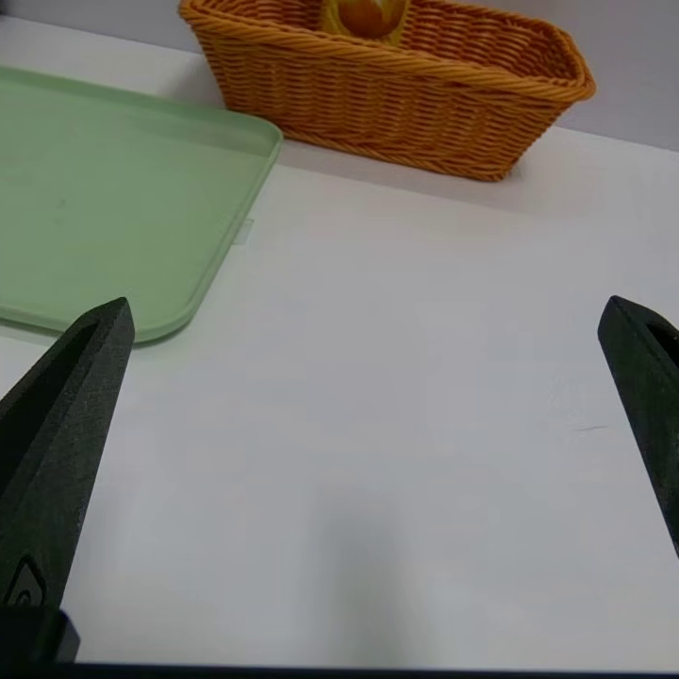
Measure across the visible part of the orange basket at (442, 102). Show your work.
Real size ≈ 25.4 cm
Edges: (198, 38), (565, 109)
Size in the image = √((565 - 198)² + (109 - 38)²) = 374 px
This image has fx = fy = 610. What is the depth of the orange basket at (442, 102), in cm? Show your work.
Distance = focal length × real size / size in the image = 610 × 25.4 / 374 = 41.4 cm
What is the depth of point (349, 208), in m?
0.41
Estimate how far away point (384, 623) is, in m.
0.20
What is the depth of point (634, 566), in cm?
23.4
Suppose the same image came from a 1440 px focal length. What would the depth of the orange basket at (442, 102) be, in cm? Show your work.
Distance = focal length × real size / size in the image = 1440 × 25.4 / 374 = 97.8 cm
